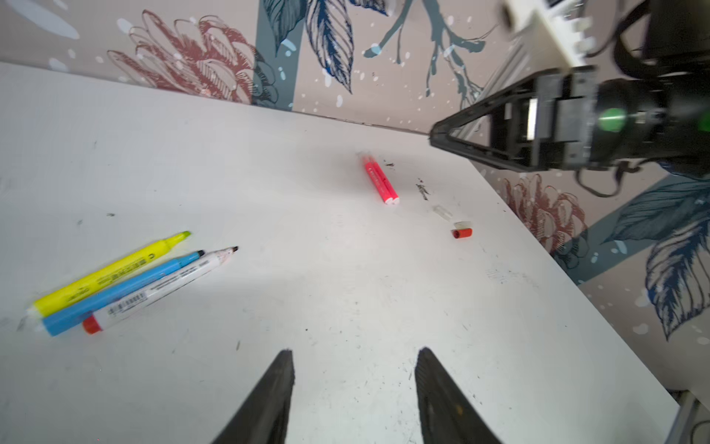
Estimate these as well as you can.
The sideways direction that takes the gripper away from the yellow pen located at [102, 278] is right.
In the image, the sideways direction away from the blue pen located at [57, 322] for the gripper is right.
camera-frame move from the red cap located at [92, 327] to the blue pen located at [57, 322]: 2 cm left, 1 cm up and 1 cm back
